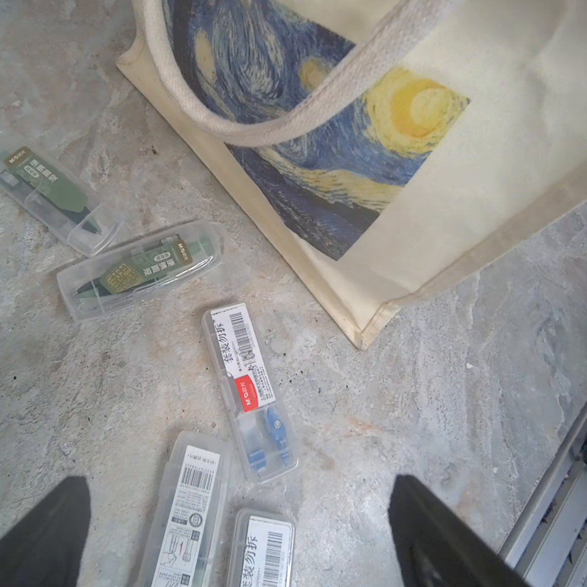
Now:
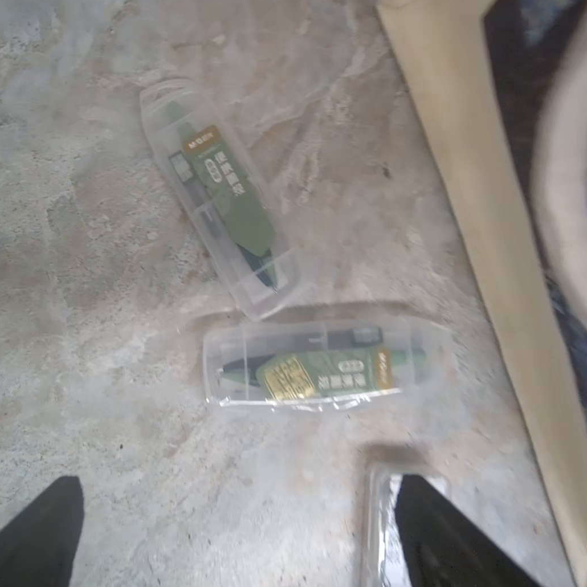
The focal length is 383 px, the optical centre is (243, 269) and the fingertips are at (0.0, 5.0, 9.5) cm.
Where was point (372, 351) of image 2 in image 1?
[173, 244]
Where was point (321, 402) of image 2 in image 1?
[150, 284]
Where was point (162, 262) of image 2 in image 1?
[12, 244]
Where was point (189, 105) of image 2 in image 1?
[3, 140]
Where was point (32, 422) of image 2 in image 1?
out of view
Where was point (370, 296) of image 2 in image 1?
[168, 222]
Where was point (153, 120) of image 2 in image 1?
out of view
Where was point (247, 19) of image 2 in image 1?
[33, 88]
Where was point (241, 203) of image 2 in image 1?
[57, 185]
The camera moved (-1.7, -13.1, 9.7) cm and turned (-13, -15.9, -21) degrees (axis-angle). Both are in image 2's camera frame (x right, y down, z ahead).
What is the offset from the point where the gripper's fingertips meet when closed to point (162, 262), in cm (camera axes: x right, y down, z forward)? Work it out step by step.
Match in image 1: (12, 244)
Lens distortion: small
Corrected for the turn = (12, 244) rotated by (13, 15.9, 21) degrees = (165, 103)
Parallax in y = 103 − 262 = -159 px
Pixels from centre = 103 − 269 = -166 px
Depth = (focal length × move down − pixels from centre × move ahead) / parallax = (383 × (-13.1) − (-166) × 9.7) / (-159) = (-5017.3 − (-1610.2)) / (-159) = -3407.1 / (-159) = 21.4 cm
Right of the camera = (x − centre x) × depth / focal length = (162 − 243) × 21.4 / 383 = -4.5 cm
Down from the camera = (y − centre y) × depth / focal length = (262 − 269) × 21.4 / 383 = -0.4 cm
Offset = (right, down, depth) − fingertips = (-4.5, -0.4, 21.4) − (0.0, 5.0, 9.5) = (-4.5, -5.4, 11.9) cm
Would the fingertips close on that exact spot? no
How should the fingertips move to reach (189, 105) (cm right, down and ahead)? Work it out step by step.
Match in image 1: (3, 140)
Lens distortion: small
Corrected for the turn = (3, 140) rotated by (13, 15.9, 21) degrees = (186, -7)
Parallax in y = -7 − 105 = -112 px
Pixels from centre = -7 − 269 = -276 px
Depth = (focal length × move down − pixels from centre × move ahead) / parallax = (383 × (-13.1) − (-276) × 9.7) / (-112) = (-5017.3 − (-2677.2)) / (-112) = -2340.1 / (-112) = 20.9 cm
Right of the camera ≈ -3.0 cm
Down from the camera ≈ -8.4 cm
Offset = (right, down, depth) − fingertips = (-3.0, -8.4, 20.9) − (0.0, 5.0, 9.5) = (-3.0, -13.4, 11.4) cm
Would the fingertips close on that exact spot? no
